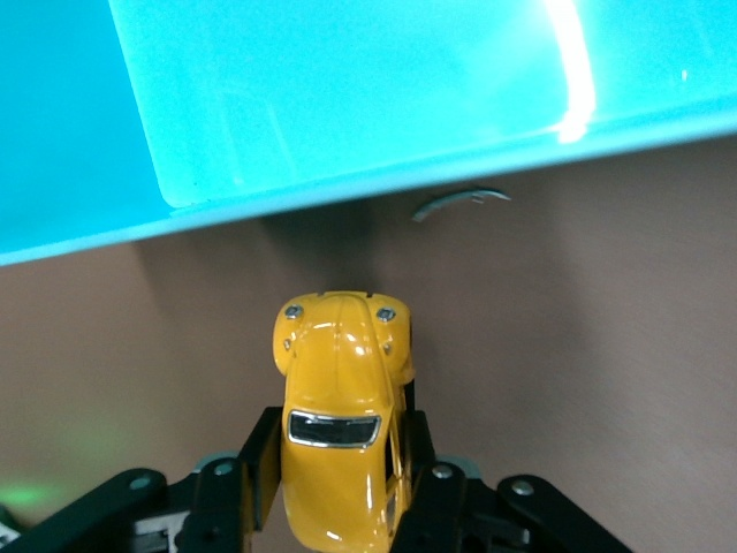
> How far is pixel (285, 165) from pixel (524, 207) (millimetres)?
117
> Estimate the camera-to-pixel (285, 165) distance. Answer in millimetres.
222
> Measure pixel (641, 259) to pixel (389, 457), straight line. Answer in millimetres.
138
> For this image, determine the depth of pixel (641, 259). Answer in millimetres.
191
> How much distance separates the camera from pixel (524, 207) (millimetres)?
198
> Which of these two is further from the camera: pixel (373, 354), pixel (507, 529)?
pixel (373, 354)
